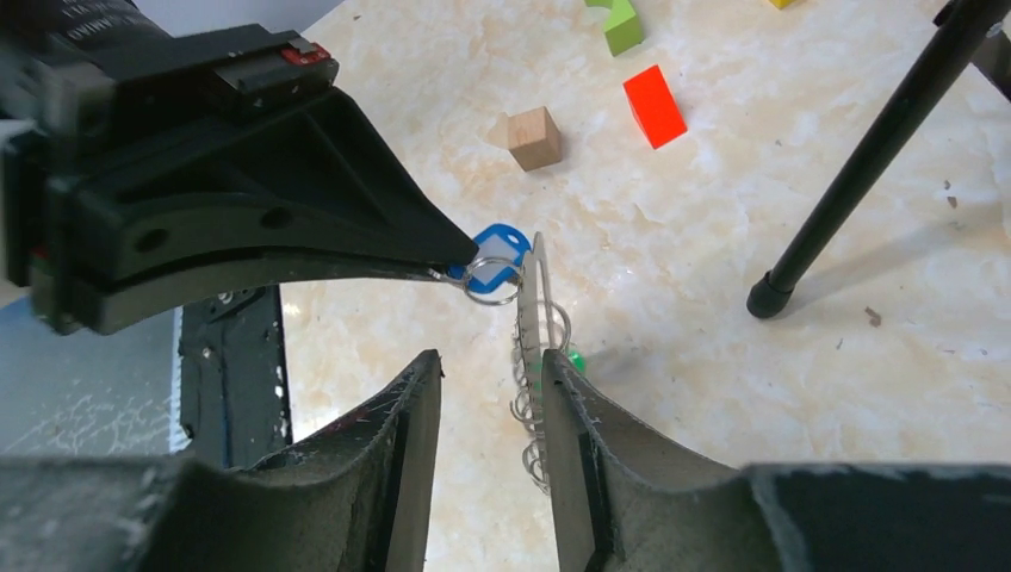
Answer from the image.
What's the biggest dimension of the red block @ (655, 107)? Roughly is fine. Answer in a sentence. That's around 0.05 m.
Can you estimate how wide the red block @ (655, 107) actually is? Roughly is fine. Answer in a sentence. It's about 0.03 m across.
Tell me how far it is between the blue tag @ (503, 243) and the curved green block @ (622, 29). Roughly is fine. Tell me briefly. Straight line: 0.25 m.
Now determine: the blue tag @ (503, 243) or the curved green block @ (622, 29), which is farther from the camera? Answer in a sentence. The curved green block is deeper.
